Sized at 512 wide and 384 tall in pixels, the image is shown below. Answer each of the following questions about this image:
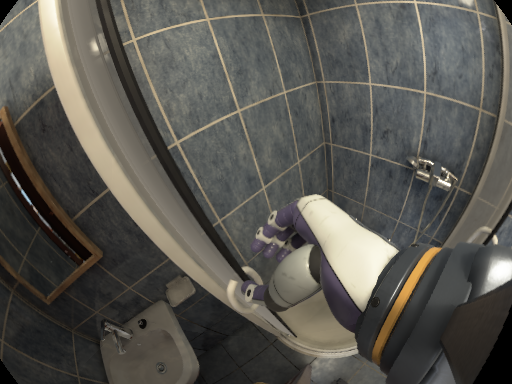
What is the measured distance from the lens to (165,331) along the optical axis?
52.4 centimetres

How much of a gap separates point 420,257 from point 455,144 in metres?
0.774

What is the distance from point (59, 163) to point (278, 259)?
566 millimetres

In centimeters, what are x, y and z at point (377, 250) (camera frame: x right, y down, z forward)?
(5.2, 2.5, 6.5)

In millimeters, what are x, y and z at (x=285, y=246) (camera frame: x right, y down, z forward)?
(33, 61, 199)

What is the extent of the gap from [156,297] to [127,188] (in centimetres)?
68.1

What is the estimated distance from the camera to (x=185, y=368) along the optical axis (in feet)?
1.249

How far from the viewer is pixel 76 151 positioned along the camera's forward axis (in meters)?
0.306

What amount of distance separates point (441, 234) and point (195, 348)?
1.682m

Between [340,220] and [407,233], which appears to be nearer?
[340,220]

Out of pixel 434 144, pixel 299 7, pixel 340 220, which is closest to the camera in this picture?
pixel 340 220

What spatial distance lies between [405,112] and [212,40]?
73.0cm

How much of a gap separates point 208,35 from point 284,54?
324mm

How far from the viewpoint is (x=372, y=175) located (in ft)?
2.637

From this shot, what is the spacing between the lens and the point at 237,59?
1.614ft

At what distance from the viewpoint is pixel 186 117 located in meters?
0.478

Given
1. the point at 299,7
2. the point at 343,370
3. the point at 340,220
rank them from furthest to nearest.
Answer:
the point at 343,370 > the point at 299,7 > the point at 340,220

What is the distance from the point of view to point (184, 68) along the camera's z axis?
41.2cm

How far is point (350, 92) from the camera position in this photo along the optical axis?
0.646 meters

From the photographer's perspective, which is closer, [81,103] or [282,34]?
[81,103]

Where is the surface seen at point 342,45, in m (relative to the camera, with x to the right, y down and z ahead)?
(0.351, -0.594, 0.521)

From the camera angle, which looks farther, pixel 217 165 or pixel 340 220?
pixel 217 165

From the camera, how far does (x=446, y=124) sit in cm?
37.3
